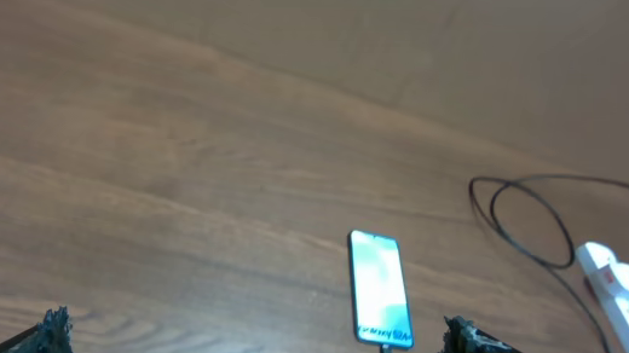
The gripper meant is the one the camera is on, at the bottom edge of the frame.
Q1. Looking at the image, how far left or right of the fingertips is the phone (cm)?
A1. Right by 15.4 cm.

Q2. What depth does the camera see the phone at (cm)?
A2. 49.6 cm.

